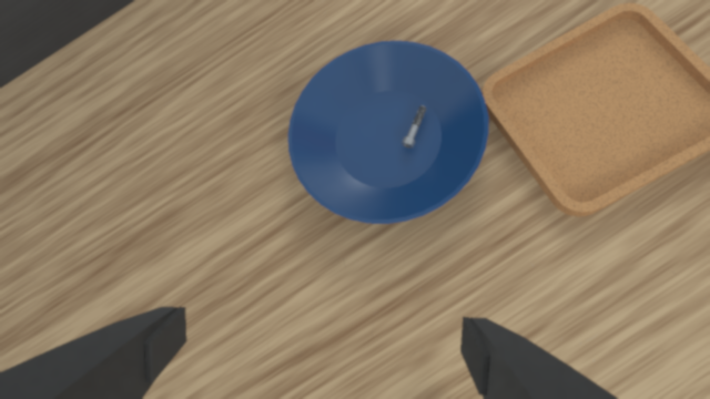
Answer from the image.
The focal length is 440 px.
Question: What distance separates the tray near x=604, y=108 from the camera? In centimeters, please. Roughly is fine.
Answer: about 31 centimeters

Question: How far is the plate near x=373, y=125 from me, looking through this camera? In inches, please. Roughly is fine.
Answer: about 13 inches

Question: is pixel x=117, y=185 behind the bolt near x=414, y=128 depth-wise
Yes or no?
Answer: yes

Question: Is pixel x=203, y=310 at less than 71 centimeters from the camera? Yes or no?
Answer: yes

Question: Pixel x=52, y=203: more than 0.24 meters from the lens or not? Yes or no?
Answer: yes

